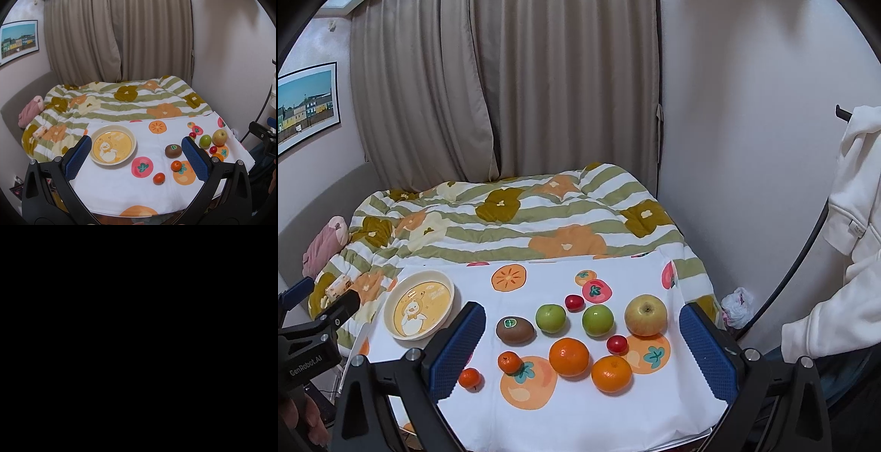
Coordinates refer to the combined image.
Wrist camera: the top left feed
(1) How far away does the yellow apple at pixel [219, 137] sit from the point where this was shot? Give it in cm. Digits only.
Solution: 32.1
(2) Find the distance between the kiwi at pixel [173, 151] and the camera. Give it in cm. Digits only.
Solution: 32.9
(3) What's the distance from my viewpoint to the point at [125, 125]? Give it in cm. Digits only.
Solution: 50.4
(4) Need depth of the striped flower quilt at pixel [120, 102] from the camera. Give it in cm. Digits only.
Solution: 101.2
